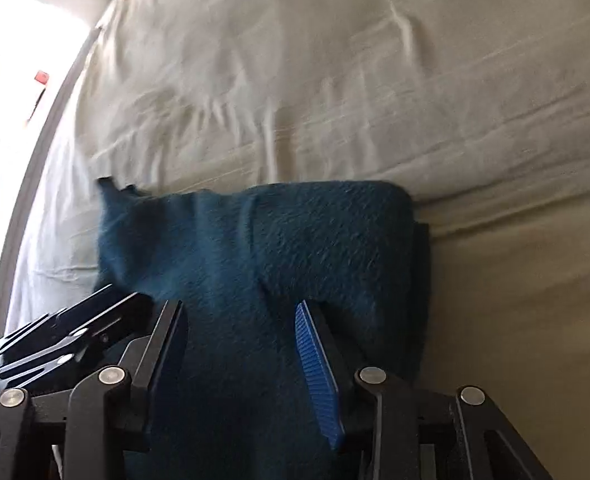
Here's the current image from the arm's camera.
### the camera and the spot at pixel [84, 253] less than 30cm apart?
No.

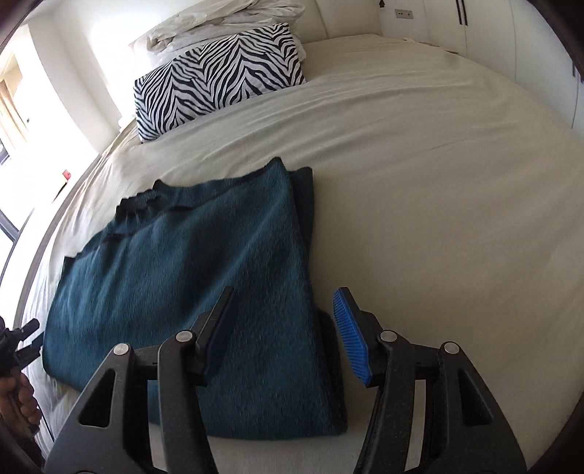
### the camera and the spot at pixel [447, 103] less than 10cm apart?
No.

